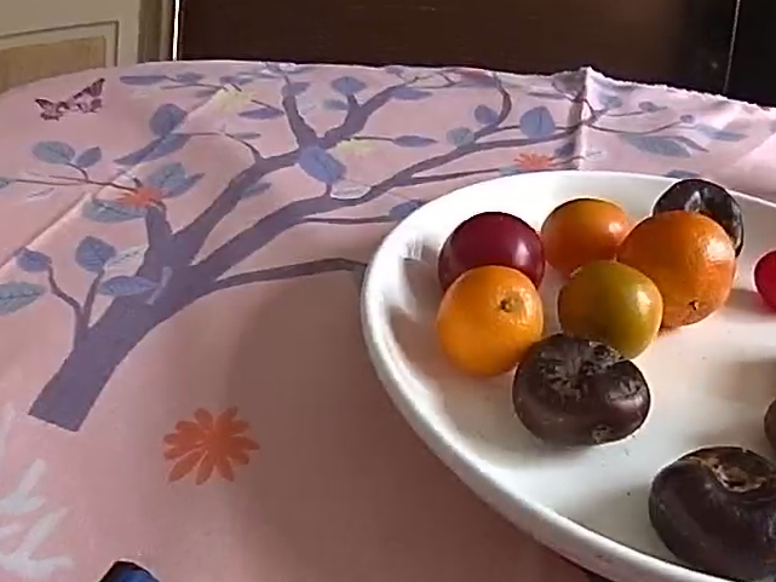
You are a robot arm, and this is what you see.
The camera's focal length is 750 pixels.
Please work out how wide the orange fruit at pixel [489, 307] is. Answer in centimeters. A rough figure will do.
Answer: approximately 3 centimeters
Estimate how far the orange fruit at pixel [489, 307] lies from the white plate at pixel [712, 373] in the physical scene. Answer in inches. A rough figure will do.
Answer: approximately 4 inches
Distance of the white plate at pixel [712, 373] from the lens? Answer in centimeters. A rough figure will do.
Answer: approximately 27 centimeters
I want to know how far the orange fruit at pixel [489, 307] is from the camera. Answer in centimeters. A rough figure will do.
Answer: approximately 24 centimeters
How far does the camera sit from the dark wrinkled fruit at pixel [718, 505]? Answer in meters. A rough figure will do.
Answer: approximately 0.19 meters
